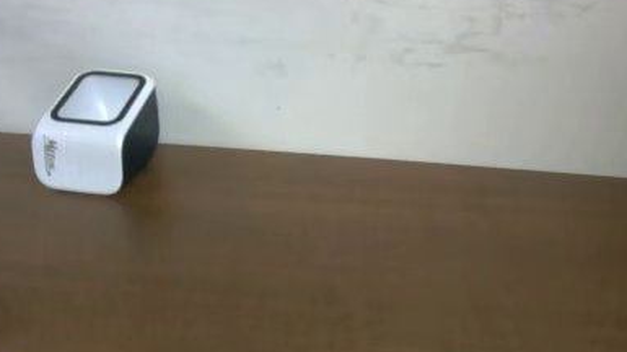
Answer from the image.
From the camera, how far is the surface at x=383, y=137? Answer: 619 millimetres
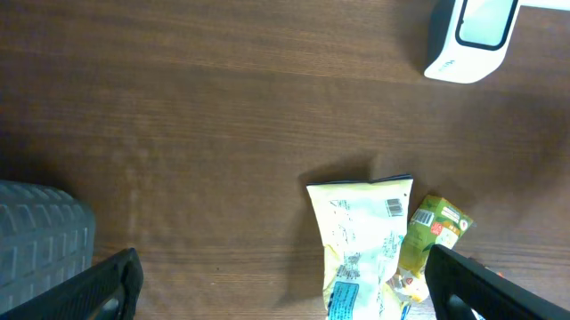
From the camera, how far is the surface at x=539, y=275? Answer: 434 millimetres
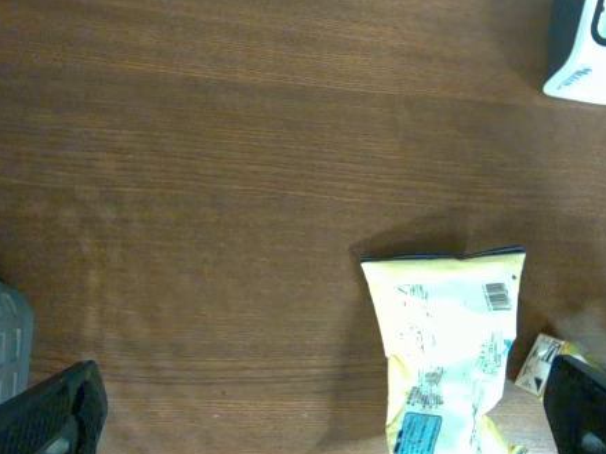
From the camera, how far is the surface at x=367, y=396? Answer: 394 millimetres
